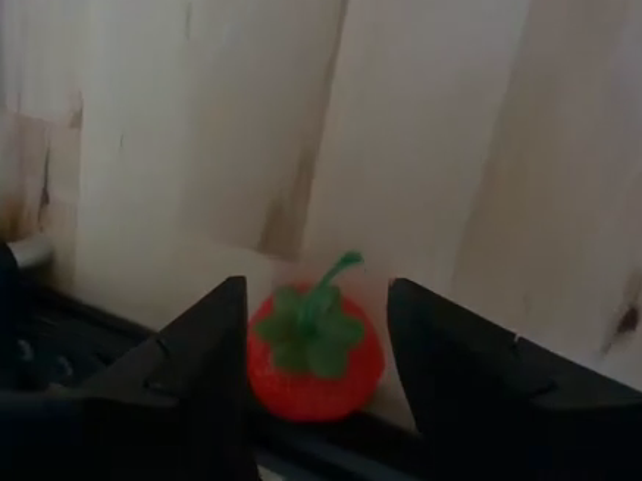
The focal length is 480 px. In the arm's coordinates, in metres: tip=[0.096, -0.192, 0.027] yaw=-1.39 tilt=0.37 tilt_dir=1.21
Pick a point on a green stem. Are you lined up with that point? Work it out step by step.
Green stem: at (313, 355)
Spot straight below the gripper: (345, 265)
Offset right in the picture ≈ -0.005 m
Offset up in the picture ≈ -0.022 m
Picture right, in the arm's axes = (cos(yaw), sin(yaw)) = (cos(-1.39), sin(-1.39)) = (0.180, -0.984)
Picture up, in the arm's axes = (-sin(yaw), cos(yaw)) = (0.984, 0.180)
Move = offset right × picture right + offset up × picture up = -0.005 × (0.180, -0.984) + (-0.022) × (0.984, 0.180) = (-0.023, 0.001) m
Target = tip + move = (0.096, -0.192) + (-0.023, 0.001) = (0.073, -0.191) m
Length of the move = √((-0.023)² + 0.001²) = 0.023 m
Lined up (within 0.02 m)? 0.023 ≥ 0.02, so no
